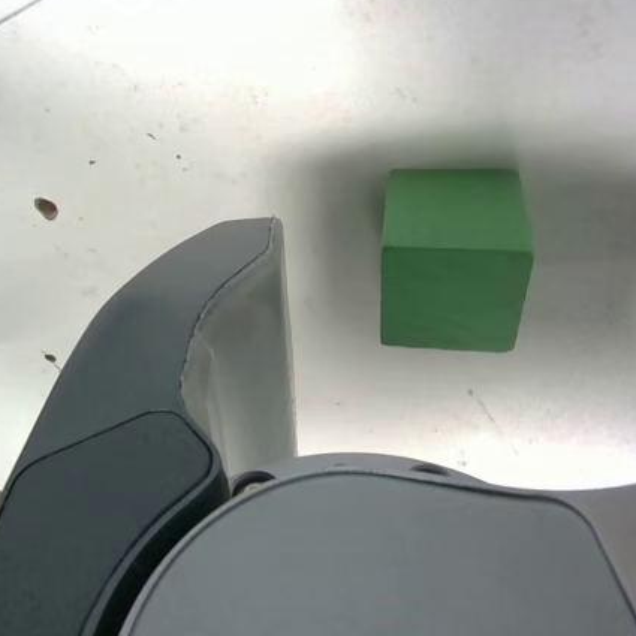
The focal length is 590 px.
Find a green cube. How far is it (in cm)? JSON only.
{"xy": [457, 235], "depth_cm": 15.8}
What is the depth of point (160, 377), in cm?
8.0
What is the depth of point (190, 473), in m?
0.067
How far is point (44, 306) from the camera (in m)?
0.269
